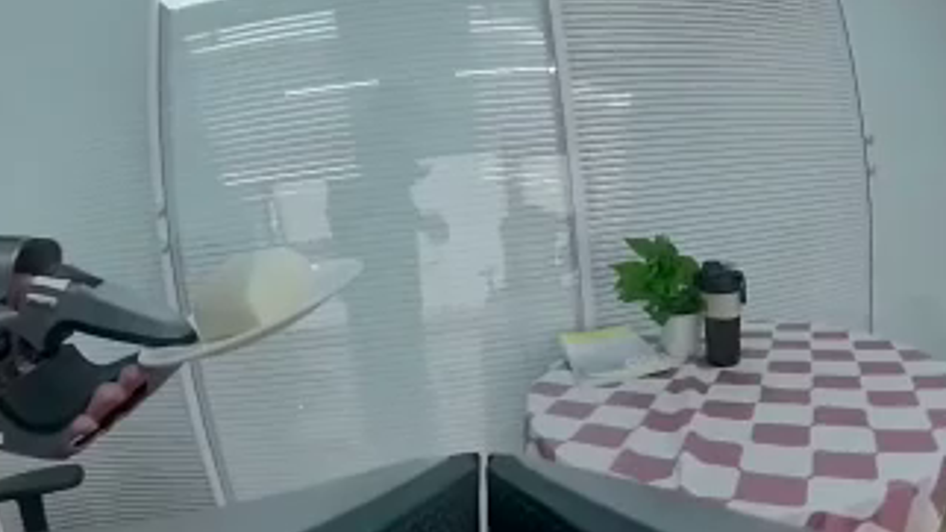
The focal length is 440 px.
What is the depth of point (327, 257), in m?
1.119
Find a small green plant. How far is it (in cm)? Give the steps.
Location: (662, 280)
Opposite edges: (653, 239), (661, 324)
Size in the image = √((661 − 653)² + (324 − 239)²) = 85 px
Physical size ≈ 18.4 cm
Distance = focal length × physical size / size in the image = 440 × 18.4 / 85 = 95.2 cm
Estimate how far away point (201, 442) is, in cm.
107.9
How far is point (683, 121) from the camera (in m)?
1.203
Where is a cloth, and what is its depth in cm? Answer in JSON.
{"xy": [832, 430], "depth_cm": 52.7}
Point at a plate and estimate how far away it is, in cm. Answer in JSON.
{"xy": [192, 351], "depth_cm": 24.1}
